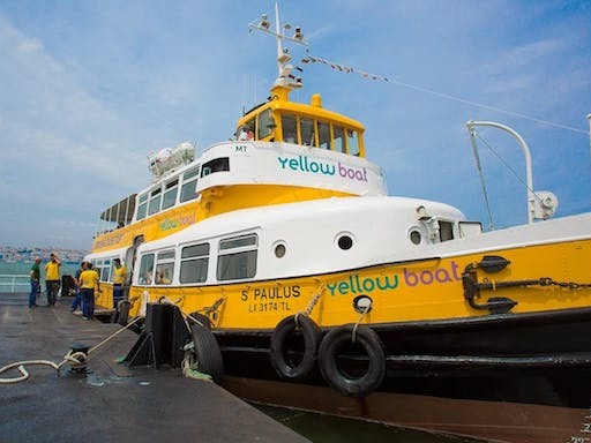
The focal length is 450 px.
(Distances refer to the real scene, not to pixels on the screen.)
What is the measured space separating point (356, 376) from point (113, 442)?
9.96 feet

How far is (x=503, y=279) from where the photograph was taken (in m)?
4.91

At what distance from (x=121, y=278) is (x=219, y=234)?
243 inches

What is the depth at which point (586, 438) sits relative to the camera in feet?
15.8

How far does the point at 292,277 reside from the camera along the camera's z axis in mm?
6094

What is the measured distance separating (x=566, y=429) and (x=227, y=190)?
6420 mm

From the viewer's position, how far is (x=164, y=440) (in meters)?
3.34

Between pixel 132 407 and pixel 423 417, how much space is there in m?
3.41

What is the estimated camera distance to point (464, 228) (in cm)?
691

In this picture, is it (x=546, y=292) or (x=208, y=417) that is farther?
(x=546, y=292)

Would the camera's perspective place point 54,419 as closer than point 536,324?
Yes

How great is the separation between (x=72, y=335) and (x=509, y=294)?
7.51 meters

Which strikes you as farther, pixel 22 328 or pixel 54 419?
pixel 22 328

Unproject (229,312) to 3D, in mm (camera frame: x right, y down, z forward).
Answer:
(-1013, 1375, 6845)

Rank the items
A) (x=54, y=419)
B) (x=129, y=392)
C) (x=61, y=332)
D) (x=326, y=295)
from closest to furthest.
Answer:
1. (x=54, y=419)
2. (x=129, y=392)
3. (x=326, y=295)
4. (x=61, y=332)

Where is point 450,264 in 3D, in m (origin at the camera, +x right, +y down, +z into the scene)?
(1.72, 0.48, 5.13)

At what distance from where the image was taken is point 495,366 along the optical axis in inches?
191

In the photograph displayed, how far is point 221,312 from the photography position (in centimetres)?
695

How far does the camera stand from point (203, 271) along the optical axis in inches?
301

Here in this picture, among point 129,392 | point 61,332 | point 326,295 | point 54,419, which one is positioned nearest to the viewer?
point 54,419

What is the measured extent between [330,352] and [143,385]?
214 cm

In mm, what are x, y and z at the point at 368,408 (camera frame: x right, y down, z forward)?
(932, 2400, 5848)

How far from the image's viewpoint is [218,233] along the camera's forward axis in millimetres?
7432
